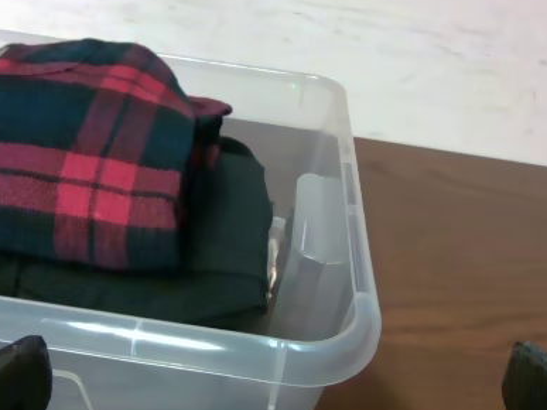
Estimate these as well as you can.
Along the gripper's pointing direction, how far is the fingertip plane from the dark garment @ [211, 296]? 3.9 in
Checking alignment with the container @ [175, 393]: does the arm go left or right? left
Is the plaid shirt @ [31, 156] leftward or rightward of the gripper? left
